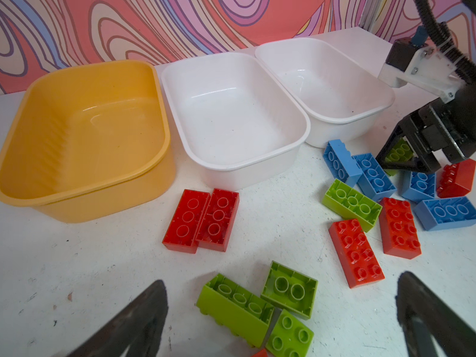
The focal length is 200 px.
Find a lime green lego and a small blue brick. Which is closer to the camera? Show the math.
Lime green lego: at (238, 310), depth ≈ 16.9 cm
Small blue brick: at (342, 166), depth ≈ 28.6 cm
Comparison: 16.9 < 28.6
Answer: lime green lego
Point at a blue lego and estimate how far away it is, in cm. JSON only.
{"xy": [443, 214], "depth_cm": 25.4}
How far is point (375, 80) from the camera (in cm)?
34.6
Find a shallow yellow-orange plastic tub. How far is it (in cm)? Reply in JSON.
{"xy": [85, 162], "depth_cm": 28.9}
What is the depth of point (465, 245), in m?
0.25
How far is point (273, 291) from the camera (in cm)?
19.8
